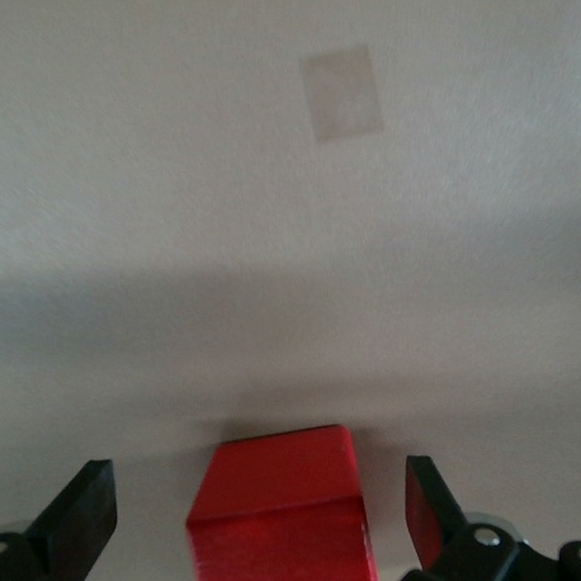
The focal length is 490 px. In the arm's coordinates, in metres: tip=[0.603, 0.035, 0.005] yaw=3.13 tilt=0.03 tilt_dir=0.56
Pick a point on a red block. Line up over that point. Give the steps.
Red block: at (280, 505)
Spot straight below the gripper: (263, 468)
Gap right in the picture ≈ 0.007 m
Gap up in the picture ≈ 0.005 m (measured in the arm's xy plane; from this camera angle, the point appears below the landing spot)
Picture right, in the arm's axes = (cos(yaw), sin(yaw)) = (cos(3.13), sin(3.13)) = (-1.000, 0.012)
Picture up, in the arm's axes = (-sin(yaw), cos(yaw)) = (-0.012, -1.000)
Move = gap right × picture right + gap up × picture up = 0.007 × (-1.000, 0.012) + 0.005 × (-0.012, -1.000) = (-0.007, -0.005) m
Target = tip + move = (0.603, 0.035) + (-0.007, -0.005) = (0.596, 0.030) m
Distance to move = √((-0.007)² + (-0.005)²) = 0.009 m
Lined up to begin with (within 0.02 m)? 0.009 < 0.02, so yes
